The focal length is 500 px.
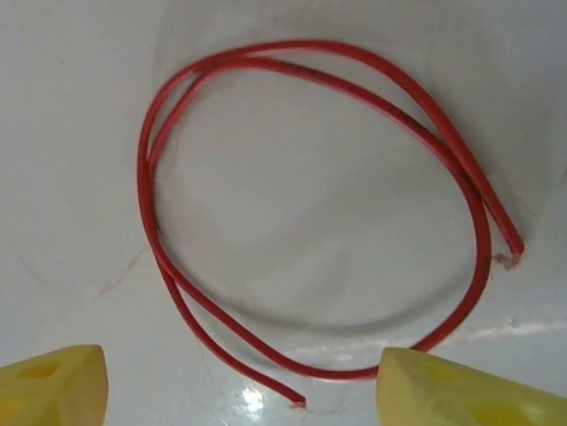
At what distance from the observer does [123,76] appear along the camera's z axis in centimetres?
15.7

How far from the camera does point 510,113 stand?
4.61 inches

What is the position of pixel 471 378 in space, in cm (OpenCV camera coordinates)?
(2.9, 2.6, 8.2)

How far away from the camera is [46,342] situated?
21.6cm

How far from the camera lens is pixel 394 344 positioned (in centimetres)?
14.7

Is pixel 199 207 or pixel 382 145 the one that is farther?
pixel 199 207

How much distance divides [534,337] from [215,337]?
96mm

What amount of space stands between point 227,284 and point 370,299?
4.7cm

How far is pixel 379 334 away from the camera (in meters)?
0.148

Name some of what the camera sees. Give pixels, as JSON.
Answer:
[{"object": "loose red cable", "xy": [145, 166]}]

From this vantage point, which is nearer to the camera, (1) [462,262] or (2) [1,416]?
(2) [1,416]

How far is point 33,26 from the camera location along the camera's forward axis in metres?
0.166

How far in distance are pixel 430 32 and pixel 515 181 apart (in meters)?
0.040

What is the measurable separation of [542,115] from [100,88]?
0.423 ft

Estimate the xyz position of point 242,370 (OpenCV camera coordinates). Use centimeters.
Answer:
(-1.4, 5.3, 17.1)

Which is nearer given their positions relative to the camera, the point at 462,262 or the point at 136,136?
the point at 462,262

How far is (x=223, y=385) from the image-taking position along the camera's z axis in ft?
0.587

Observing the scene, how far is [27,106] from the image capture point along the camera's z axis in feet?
0.587
